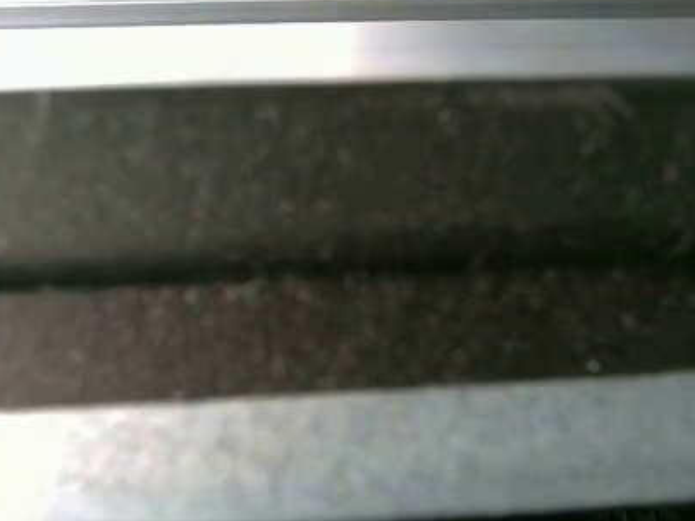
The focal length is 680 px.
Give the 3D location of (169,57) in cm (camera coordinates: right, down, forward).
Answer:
(-5.8, -6.5, 22.7)

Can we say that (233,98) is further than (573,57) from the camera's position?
No

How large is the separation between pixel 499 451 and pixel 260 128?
1.6 centimetres

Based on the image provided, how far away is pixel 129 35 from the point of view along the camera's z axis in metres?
0.229

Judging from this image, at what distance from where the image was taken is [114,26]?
0.229 meters

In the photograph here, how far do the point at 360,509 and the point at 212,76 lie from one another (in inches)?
8.49

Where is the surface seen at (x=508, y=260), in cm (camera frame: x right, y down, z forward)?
(0.7, 0.0, 2.8)

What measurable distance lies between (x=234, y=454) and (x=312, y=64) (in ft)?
0.703

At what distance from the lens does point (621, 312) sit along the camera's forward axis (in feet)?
0.094

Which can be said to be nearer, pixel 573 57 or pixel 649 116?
pixel 649 116

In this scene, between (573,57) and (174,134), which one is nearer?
(174,134)

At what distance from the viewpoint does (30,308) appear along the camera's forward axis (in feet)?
0.090

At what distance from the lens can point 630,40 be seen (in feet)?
0.770

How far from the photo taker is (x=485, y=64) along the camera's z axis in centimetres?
23.0

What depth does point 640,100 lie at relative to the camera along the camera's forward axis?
0.029 m

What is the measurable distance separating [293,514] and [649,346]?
1.6 cm

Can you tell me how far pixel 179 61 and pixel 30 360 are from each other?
215 millimetres

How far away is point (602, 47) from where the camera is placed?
23.3 centimetres

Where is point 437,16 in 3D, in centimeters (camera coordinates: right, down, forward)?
(3.1, -8.2, 23.4)

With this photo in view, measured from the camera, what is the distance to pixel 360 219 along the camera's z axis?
2.8cm

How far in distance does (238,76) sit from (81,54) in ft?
0.167
